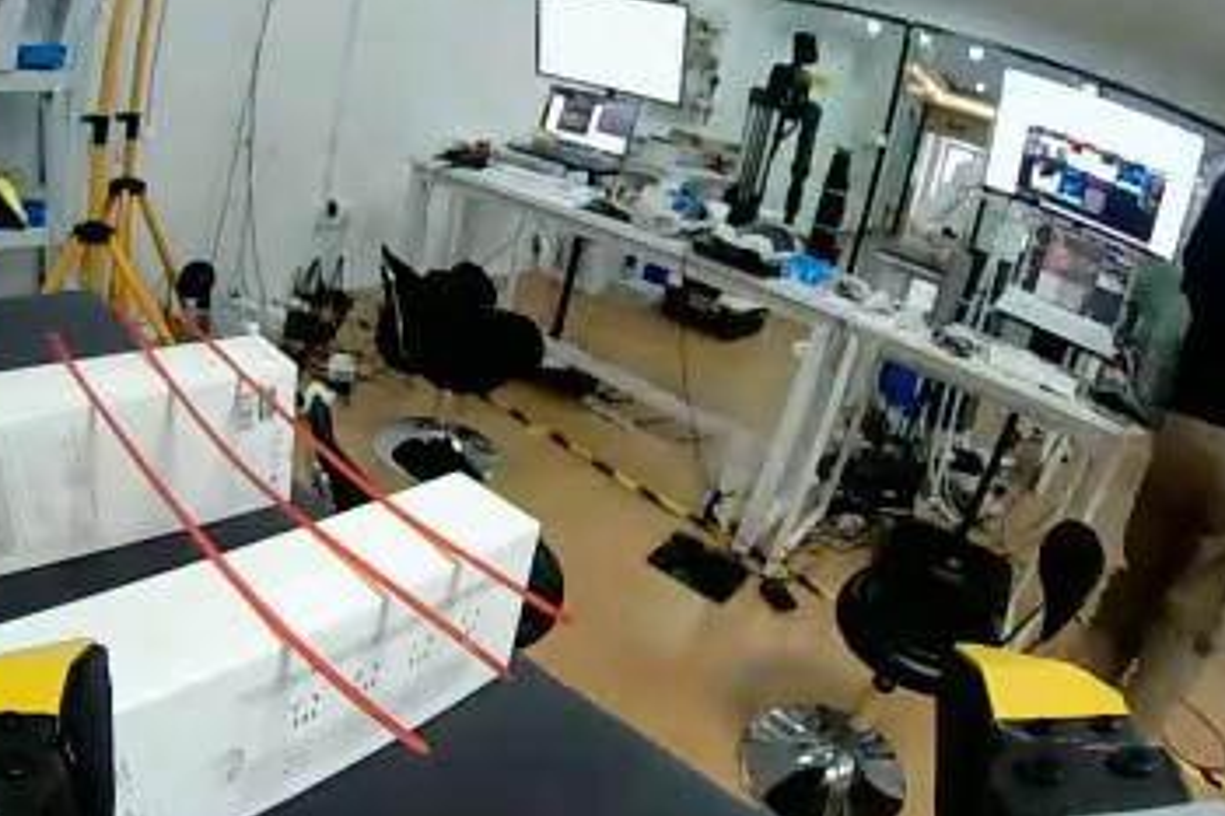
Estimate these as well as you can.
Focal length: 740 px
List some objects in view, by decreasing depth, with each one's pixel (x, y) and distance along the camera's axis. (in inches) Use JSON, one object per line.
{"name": "computer monitor", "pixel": [600, 124], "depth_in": 100.9}
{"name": "black office chair", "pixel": [449, 327], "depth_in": 76.2}

